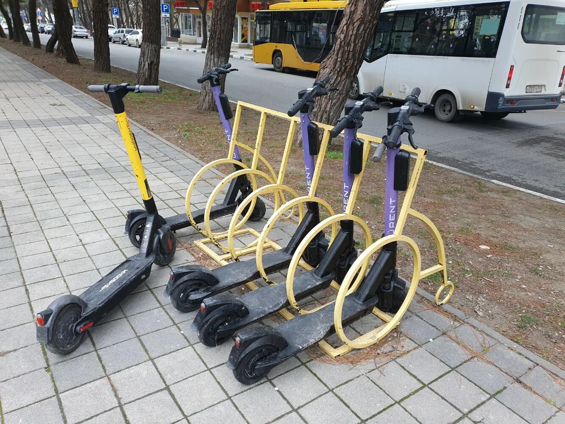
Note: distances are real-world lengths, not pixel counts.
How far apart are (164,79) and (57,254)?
1304 cm

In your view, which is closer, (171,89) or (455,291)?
(455,291)

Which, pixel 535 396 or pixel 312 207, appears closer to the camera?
pixel 535 396

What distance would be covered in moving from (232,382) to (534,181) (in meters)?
6.02

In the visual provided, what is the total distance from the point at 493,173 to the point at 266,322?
550cm

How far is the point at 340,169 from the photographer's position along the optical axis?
6.30 meters

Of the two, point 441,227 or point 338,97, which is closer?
point 441,227

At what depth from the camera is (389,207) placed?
2736 mm

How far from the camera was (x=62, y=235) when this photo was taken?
3.96 meters

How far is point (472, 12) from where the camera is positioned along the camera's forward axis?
966 centimetres

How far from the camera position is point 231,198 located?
4.25 meters

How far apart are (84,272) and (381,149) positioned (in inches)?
100.0

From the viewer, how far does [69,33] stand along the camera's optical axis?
17.8 m

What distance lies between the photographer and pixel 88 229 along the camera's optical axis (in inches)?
161

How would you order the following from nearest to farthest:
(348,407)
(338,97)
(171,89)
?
(348,407)
(338,97)
(171,89)

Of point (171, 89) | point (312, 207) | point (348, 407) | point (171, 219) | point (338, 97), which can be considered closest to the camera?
point (348, 407)

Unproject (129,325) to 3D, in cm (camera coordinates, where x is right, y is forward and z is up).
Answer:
(-104, 284, -77)

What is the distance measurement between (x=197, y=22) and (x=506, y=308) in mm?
44763

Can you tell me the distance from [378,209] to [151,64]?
868 cm

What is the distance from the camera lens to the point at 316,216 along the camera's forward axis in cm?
336

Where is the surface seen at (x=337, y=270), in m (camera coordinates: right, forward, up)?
(0.41, 3.15, -0.44)

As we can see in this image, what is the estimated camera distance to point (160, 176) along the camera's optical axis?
5.63 meters

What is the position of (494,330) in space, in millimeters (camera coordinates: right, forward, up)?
(1500, 2965, -840)
